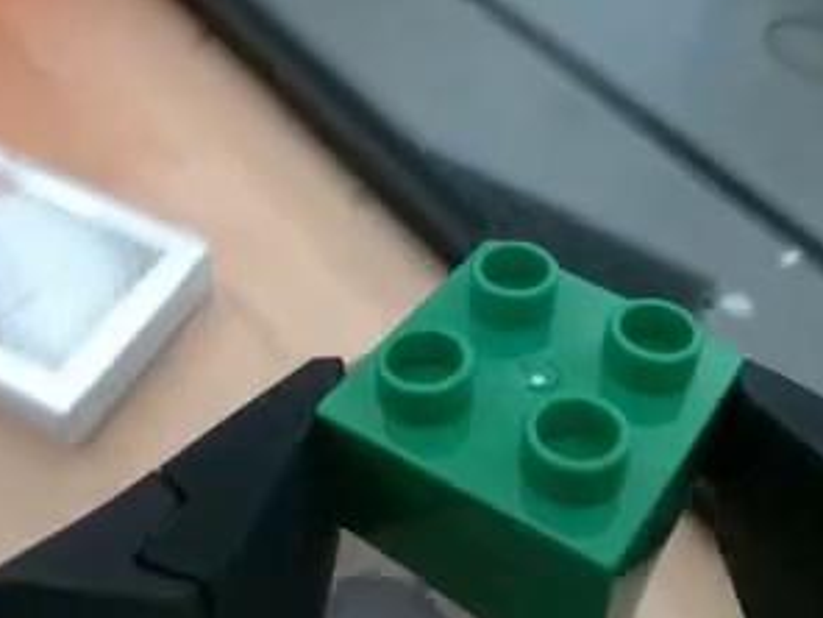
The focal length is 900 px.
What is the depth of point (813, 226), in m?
1.62
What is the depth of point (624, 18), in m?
2.00
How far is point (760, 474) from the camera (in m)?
0.09
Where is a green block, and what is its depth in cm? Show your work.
Pixel: (515, 424)
Opposite edges: (434, 587), (597, 288)
Span in the image = √((597 - 434)² + (587 - 288)²) = 341 px
Physical span ≈ 3.6 cm
Distance = focal length · physical span / span in the image = 900 · 3.6 / 341 = 9.5 cm
